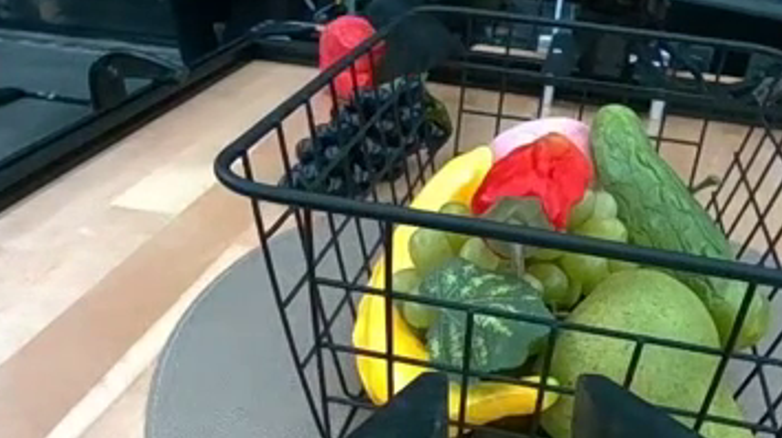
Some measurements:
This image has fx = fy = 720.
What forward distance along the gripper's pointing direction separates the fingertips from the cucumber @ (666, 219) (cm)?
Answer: Approx. 21.3 centimetres.
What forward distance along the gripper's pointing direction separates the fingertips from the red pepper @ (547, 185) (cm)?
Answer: Approx. 21.0 centimetres.
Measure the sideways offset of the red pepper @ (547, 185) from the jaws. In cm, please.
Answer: Roughly 3.2 centimetres to the right.
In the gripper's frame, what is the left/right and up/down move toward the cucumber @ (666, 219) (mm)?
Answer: Move 86 millimetres to the right and 27 millimetres down.
